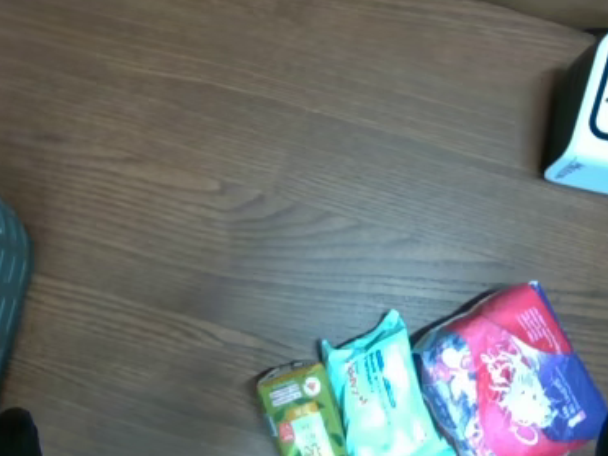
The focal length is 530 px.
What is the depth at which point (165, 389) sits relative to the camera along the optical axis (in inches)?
17.49

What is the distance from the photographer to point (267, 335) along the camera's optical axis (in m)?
0.459

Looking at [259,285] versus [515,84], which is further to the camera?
[515,84]

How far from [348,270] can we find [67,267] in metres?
0.245

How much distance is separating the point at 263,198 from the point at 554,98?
0.992ft

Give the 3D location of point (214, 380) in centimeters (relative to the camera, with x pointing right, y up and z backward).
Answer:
(-7.6, -13.0, -44.8)

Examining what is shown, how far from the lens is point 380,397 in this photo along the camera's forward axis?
1.407 feet

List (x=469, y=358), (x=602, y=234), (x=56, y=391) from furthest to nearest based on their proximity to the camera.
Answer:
(x=602, y=234)
(x=56, y=391)
(x=469, y=358)

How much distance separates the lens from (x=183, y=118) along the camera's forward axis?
0.493 meters

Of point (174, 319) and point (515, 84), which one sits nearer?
point (174, 319)

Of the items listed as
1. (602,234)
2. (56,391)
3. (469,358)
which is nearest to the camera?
(469,358)

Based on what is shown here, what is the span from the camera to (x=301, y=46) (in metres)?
0.515

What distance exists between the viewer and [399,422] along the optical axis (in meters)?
0.426

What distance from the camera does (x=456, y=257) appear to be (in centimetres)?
48.5

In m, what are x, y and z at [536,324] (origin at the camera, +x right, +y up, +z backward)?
(0.186, -0.077, -0.418)

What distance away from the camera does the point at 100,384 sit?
44.1cm

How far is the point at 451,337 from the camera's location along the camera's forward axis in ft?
1.360

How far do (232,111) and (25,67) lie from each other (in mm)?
194

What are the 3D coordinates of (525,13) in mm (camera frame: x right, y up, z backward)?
(223, 215, -540)

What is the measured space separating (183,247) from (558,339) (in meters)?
0.322

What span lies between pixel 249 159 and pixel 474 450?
310 mm

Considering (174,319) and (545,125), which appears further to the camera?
(545,125)

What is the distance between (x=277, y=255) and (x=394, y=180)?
13.0cm
